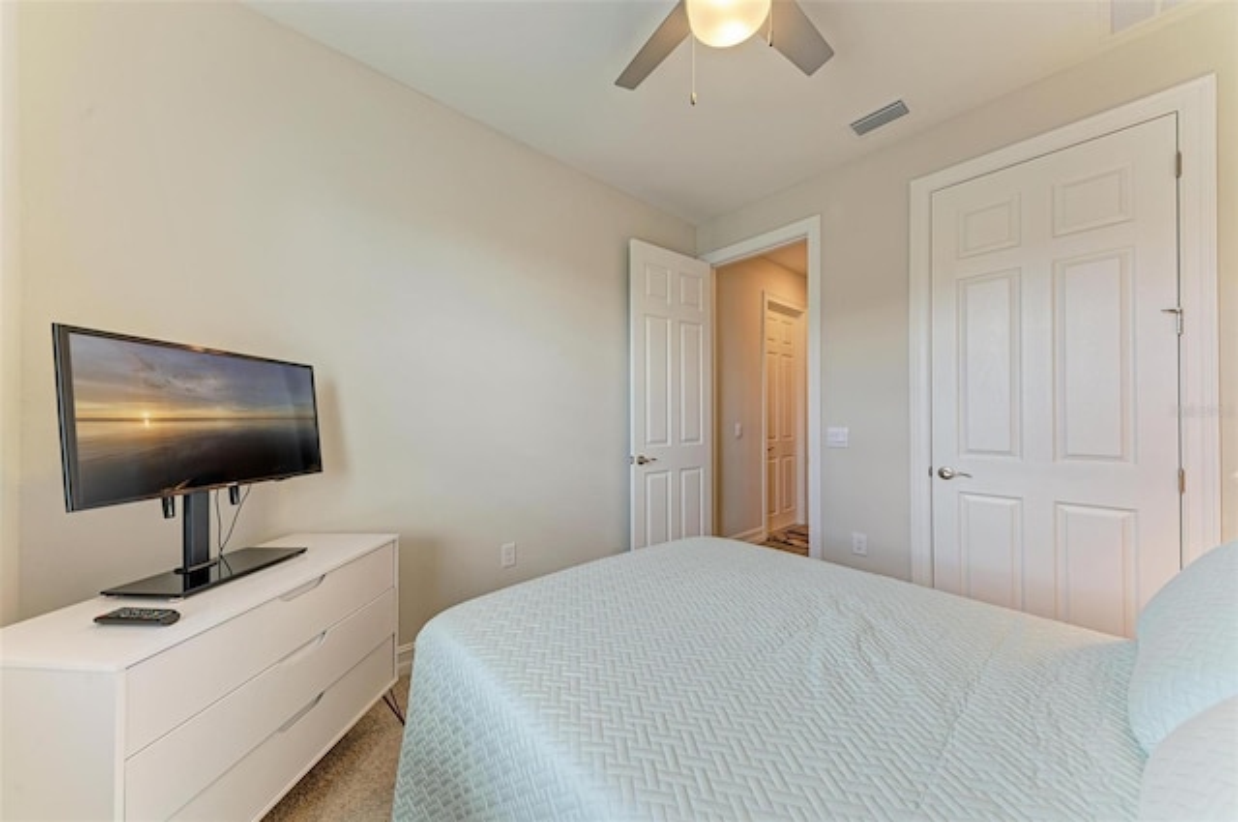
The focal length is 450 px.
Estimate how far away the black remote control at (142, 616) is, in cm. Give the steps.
Edges: (94, 617), (179, 619)
Real span across the view ≈ 19.0 cm
Span in pixels = √((179 - 94)² + (619 - 617)²) = 85 px
Distance from the camera = focal length × real span / span in pixels = 450 × 19.0 / 85 = 100.6 cm
